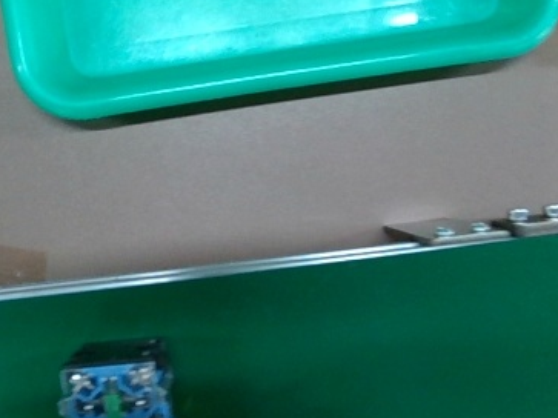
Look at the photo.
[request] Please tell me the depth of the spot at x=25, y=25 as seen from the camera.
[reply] 26 centimetres
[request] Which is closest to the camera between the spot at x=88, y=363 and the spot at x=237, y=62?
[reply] the spot at x=88, y=363
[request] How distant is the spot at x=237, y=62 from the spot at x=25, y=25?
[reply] 10 centimetres
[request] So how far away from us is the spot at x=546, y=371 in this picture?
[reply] 24 centimetres
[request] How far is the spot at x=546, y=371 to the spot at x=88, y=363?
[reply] 18 centimetres
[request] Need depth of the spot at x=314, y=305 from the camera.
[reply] 23 centimetres
